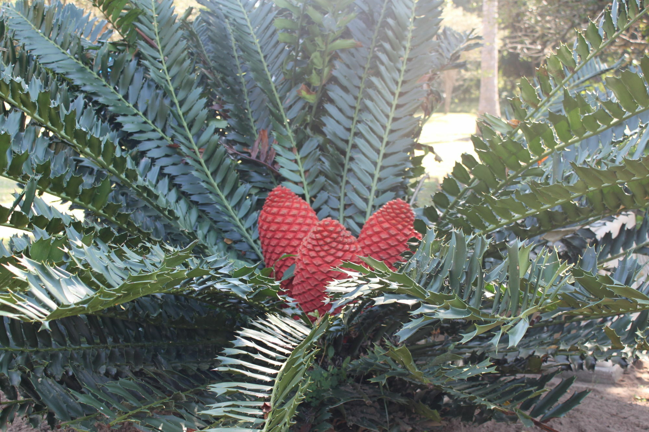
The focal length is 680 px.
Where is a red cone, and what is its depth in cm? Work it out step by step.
Position in the image: (283, 229)
Opposite edges: (282, 286), (288, 189)
Apparent size = sqrt((288 - 282)^2 + (286 - 189)^2) = 97 px
True size: about 31.0 cm
Depth = focal length * true size / apparent size = 680 * 31.0 / 97 = 217.3 cm
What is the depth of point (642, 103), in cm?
203.6
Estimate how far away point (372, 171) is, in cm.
225.3
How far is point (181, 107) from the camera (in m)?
2.257
